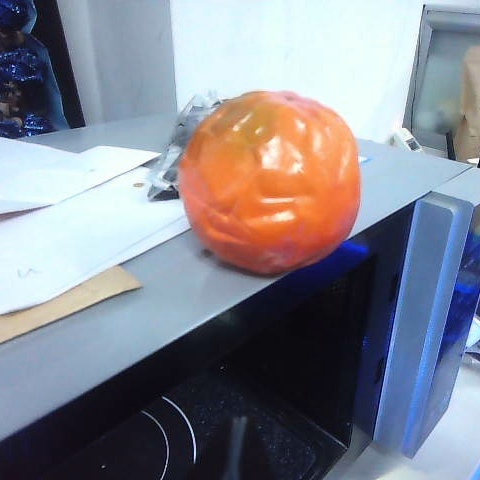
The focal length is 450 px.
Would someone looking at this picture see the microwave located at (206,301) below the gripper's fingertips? No
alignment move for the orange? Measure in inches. Right: 0.1 inches, up: 0.8 inches
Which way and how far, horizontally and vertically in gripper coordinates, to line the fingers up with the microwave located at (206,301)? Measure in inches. Left: 0.9 inches, down: 1.3 inches
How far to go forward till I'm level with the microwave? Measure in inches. About 3.3 inches
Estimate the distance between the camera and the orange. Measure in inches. About 6.4 inches
